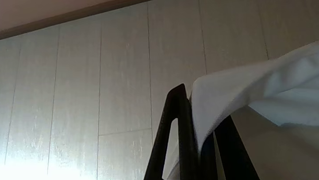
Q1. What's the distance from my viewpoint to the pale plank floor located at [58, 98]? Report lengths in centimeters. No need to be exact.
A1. 113

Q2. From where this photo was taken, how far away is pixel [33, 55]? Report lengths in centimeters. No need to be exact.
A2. 126

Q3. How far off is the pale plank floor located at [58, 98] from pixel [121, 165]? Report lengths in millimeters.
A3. 399

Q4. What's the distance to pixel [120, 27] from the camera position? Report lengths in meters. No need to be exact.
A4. 1.16

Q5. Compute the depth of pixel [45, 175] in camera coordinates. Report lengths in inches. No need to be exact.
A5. 40

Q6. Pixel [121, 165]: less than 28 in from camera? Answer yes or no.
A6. No

